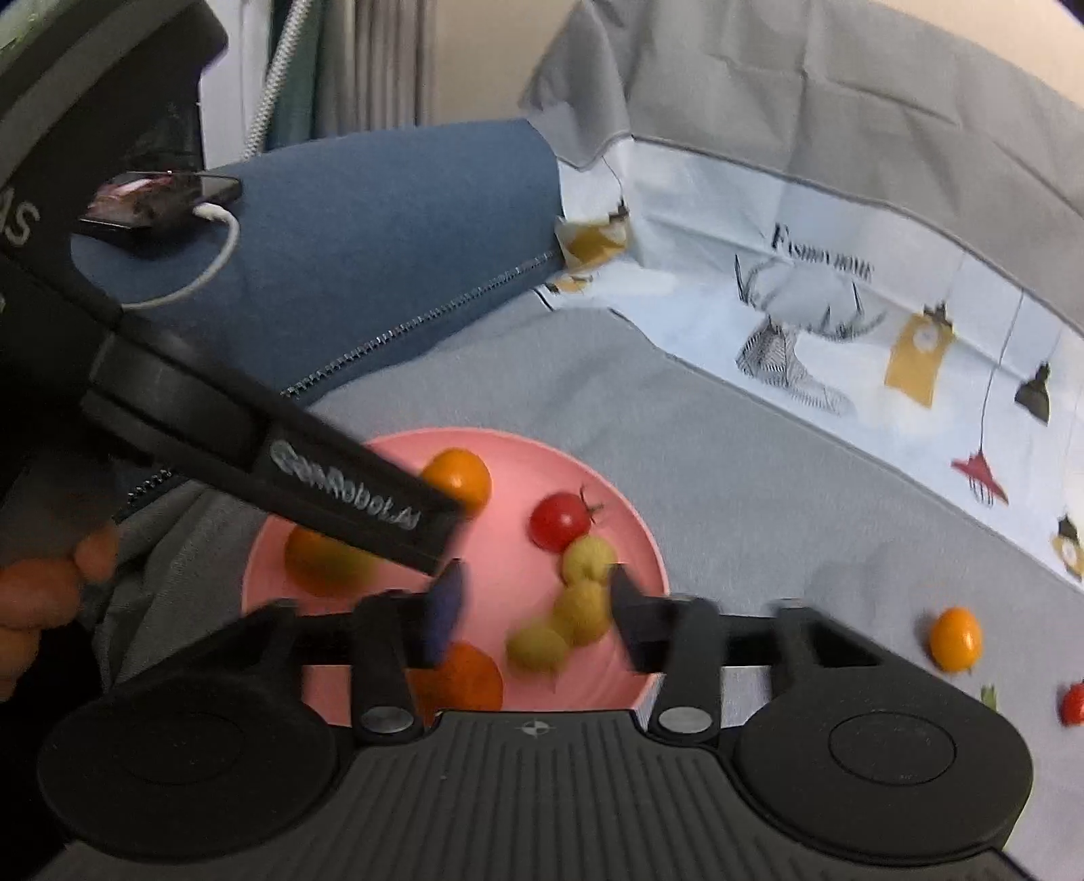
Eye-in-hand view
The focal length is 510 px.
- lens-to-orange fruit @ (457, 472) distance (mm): 263
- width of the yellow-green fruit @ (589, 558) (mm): 27
